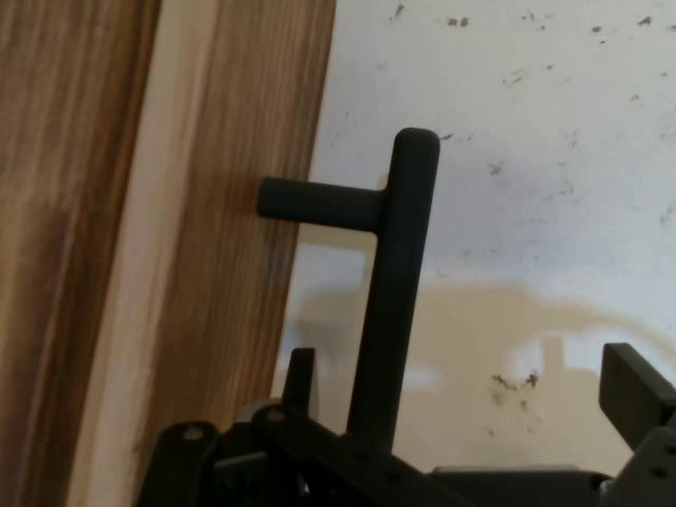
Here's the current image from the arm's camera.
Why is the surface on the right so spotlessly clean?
It isn't; it has dark marks and specks.

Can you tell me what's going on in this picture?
A black bar-style handle with a short post sits between dark gripper parts at the bottom of the view, with striped wood on the left and a scuffed white surface on the right.

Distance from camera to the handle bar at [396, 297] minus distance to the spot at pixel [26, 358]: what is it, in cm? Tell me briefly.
Something like 5.6 cm.

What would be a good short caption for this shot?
Black bar handle beside striped wood

